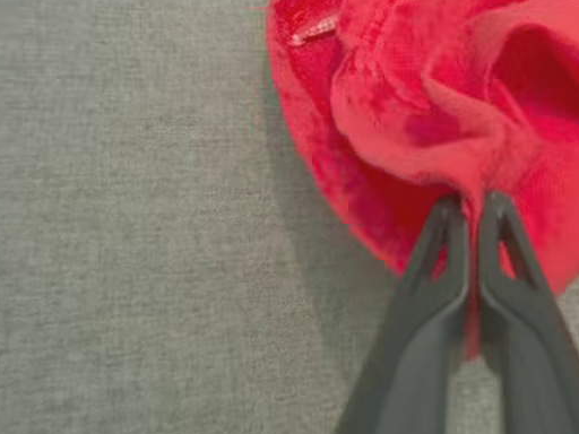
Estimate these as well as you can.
Range to the point at 186,278?
a) 11.0 cm
b) 16.1 cm
c) 7.6 cm
b) 16.1 cm
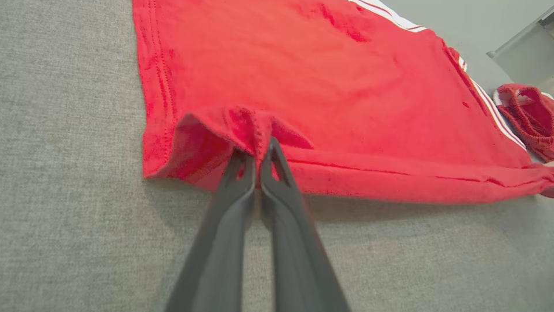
Range to the point at 511,234?
a) 17.6 cm
b) 11.3 cm
c) 7.2 cm
d) 27.5 cm
d) 27.5 cm
